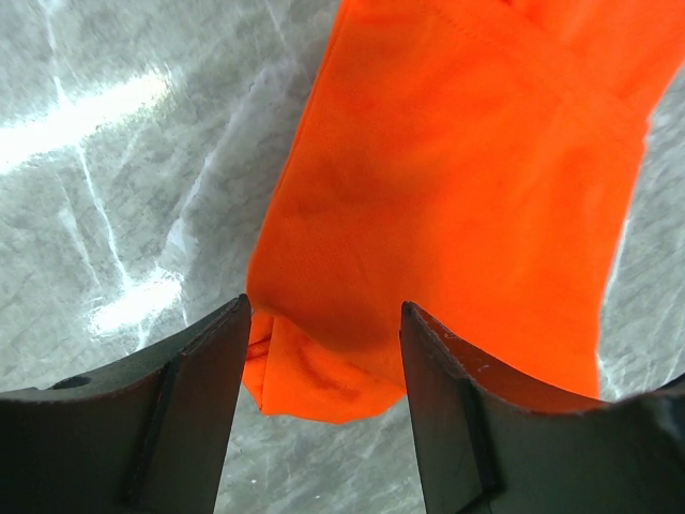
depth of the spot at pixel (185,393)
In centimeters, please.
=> approx. 9.1 cm
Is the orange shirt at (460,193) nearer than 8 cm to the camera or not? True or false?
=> false
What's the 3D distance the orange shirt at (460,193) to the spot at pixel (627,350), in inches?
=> approx. 8.5 in
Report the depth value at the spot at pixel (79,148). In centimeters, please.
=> approx. 16.3 cm
